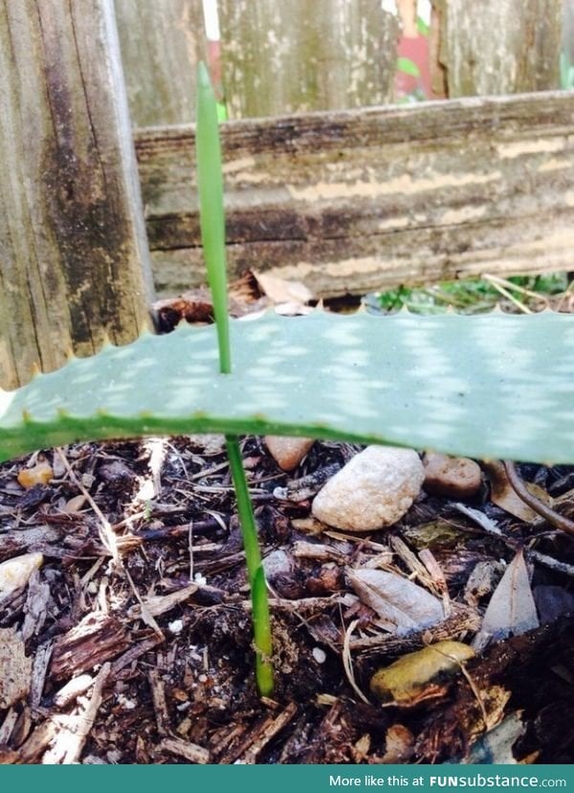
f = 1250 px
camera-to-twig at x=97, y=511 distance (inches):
22
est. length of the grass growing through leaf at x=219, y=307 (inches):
7
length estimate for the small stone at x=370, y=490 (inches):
2
